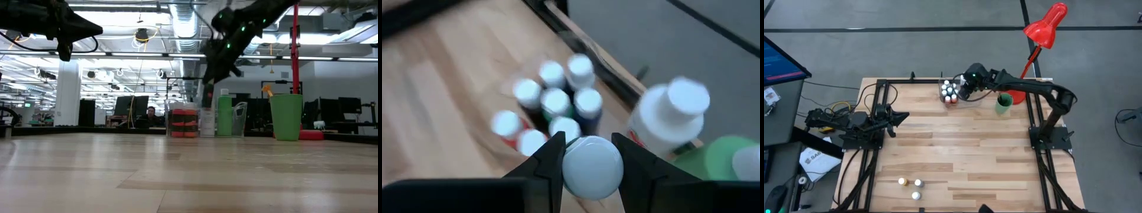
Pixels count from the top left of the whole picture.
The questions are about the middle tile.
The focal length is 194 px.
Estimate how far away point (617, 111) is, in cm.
30.7
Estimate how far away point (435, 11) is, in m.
0.426
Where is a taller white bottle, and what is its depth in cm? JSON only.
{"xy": [670, 120], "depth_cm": 14.7}
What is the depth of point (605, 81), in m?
0.330
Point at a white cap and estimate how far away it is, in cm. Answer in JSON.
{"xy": [592, 166], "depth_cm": 8.2}
